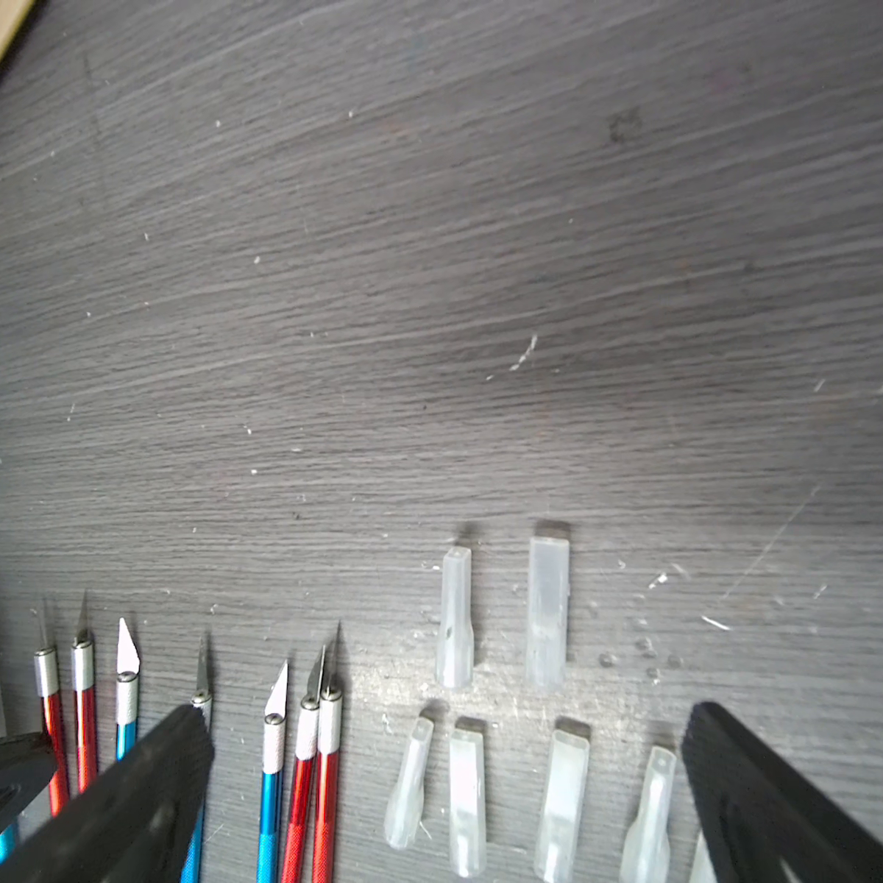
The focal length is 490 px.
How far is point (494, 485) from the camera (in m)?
0.158
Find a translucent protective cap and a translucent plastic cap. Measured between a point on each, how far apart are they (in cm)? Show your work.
Translucent protective cap: pixel (405, 804), depth ≈ 17.5 cm
Translucent plastic cap: pixel (454, 633), depth ≈ 16.0 cm
Offset across the image ≈ 6.4 cm
Depth offset = 17.5 − 16.0 = 1.5 cm
Total distance = √(offset across the image² + depth offset²) = √(6.4² + 1.5²) = 6.6 cm
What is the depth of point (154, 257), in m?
0.196
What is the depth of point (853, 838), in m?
0.062
